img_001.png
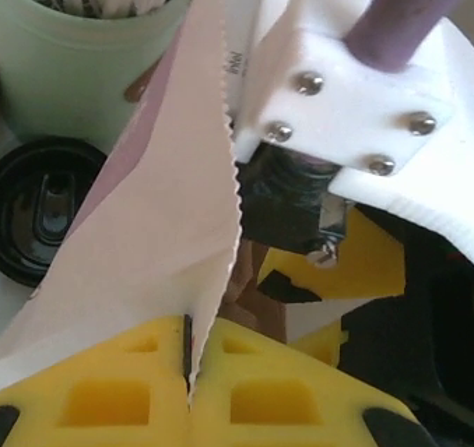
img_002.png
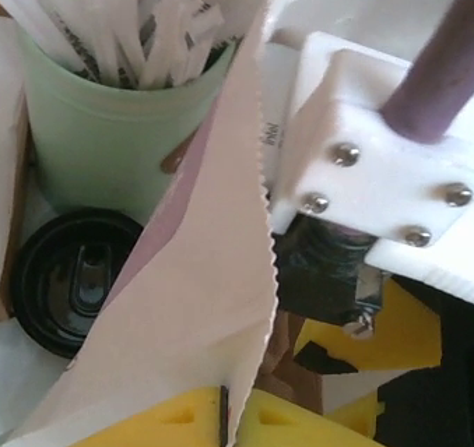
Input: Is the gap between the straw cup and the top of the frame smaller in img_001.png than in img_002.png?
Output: Yes.
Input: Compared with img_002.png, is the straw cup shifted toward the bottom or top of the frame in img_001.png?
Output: Top.
